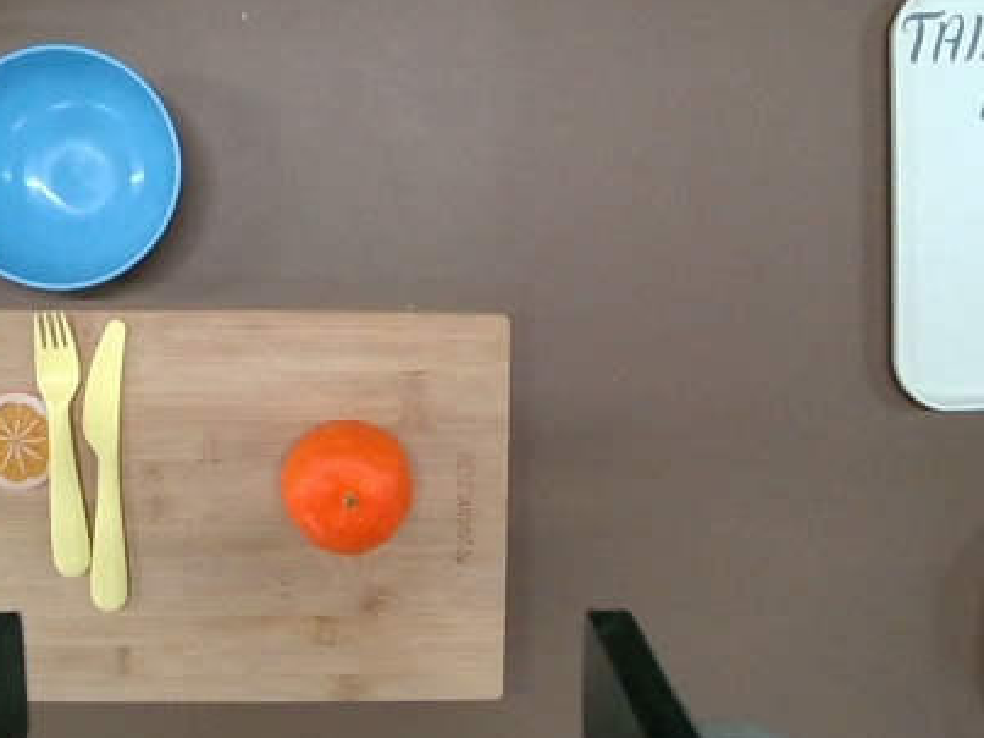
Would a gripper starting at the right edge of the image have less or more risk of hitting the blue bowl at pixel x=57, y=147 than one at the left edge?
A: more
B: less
B
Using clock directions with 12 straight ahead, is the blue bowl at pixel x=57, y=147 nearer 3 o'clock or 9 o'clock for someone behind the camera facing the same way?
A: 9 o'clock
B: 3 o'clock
A
